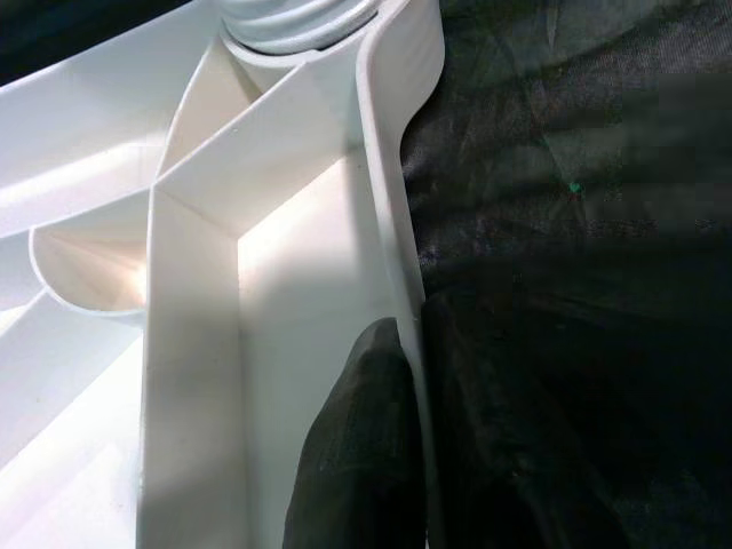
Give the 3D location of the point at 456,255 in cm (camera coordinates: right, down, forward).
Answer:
(2.0, -0.4, 11.2)

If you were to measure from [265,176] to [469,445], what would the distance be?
0.333 ft

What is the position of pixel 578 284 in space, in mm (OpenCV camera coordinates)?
(44, 3, 100)

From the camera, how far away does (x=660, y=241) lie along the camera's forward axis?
0.318 feet

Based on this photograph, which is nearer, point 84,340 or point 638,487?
point 638,487

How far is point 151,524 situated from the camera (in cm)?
8.7

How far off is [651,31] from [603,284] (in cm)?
6.4

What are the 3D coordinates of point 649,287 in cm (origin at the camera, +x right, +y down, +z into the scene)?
(5.6, 0.3, 9.5)

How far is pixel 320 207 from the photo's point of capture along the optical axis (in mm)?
139

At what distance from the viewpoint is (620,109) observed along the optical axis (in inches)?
4.30

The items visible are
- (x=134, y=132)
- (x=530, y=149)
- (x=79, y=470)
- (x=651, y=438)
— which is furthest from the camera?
(x=134, y=132)

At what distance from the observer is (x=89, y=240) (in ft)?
0.465

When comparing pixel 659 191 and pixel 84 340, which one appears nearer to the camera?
pixel 659 191

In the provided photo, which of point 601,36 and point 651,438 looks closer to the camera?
point 651,438

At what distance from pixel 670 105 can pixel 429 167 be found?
0.056m

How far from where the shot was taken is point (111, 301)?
0.137 m

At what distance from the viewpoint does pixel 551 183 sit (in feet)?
0.359

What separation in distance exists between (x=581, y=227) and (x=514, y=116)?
1.37 inches

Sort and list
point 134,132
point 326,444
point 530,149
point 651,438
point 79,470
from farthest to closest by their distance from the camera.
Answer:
point 134,132 > point 79,470 > point 530,149 > point 651,438 > point 326,444

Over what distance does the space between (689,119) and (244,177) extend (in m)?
0.111

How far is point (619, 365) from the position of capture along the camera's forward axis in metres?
0.092

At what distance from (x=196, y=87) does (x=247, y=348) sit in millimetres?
80

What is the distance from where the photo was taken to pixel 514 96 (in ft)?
0.394
